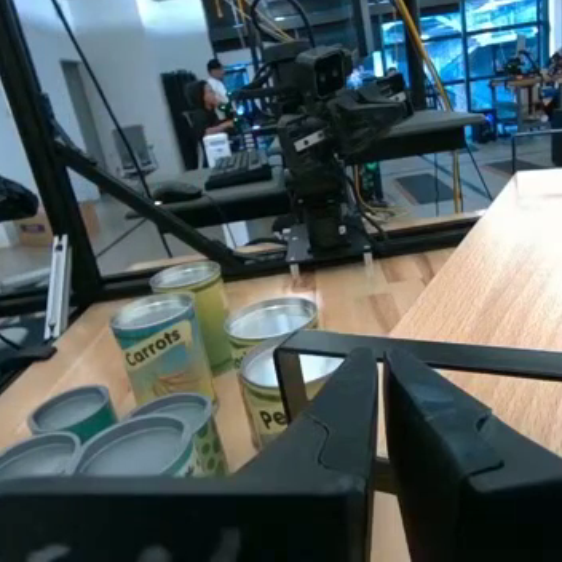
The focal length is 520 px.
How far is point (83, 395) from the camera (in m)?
0.45
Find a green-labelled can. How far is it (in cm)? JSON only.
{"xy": [77, 412], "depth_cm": 43.0}
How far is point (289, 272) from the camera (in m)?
0.76
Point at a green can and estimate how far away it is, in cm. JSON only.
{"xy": [277, 316], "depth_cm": 37.7}
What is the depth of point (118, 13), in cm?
430.9
